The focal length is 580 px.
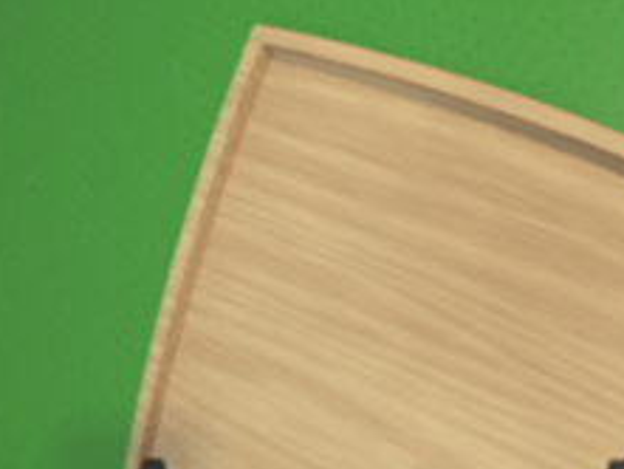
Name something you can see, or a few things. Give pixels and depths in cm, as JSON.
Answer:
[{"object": "tray", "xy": [478, 365], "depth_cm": 22.4}]

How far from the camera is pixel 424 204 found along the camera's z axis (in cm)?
23.7

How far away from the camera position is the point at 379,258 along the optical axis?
0.245m

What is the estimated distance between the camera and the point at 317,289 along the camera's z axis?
257 mm

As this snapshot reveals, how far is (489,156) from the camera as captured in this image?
226 millimetres

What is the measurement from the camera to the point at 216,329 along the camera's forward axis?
0.281 metres

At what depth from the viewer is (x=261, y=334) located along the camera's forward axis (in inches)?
10.62
